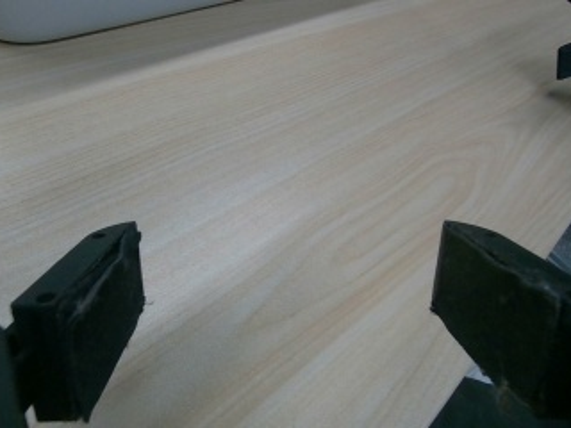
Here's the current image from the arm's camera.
[request] I'm trying to tell which is farther from the camera, the spot at pixel (29,311) or the spot at pixel (147,387).
[reply] The spot at pixel (147,387).
[request] is the spot at pixel (486,175) closer than 47 centimetres to the camera
Reply YES or NO.
[reply] YES.
[request] Work out whether the spot at pixel (355,377) or the spot at pixel (215,393) is the more distant one.
[reply] The spot at pixel (355,377).
[request] the depth at the spot at pixel (384,88)? A rough figure will do.
[reply] About 27 centimetres.
[request] Tell me the distance between the camera and the spot at pixel (473,118). A rough figure will do.
[reply] About 29 centimetres.
[request] How far off is the spot at pixel (147,387) from the spot at pixel (355,377)? A rough figure will do.
[reply] About 7 centimetres.
